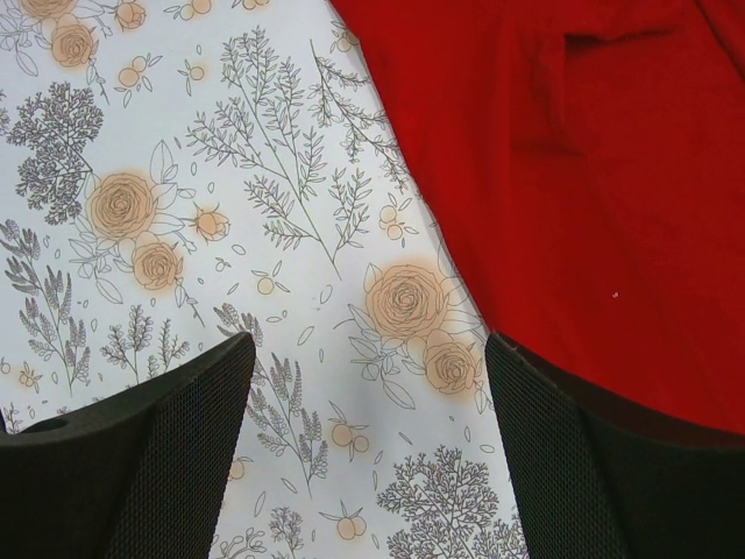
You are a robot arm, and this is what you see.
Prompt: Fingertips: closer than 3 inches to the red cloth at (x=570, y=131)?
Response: no

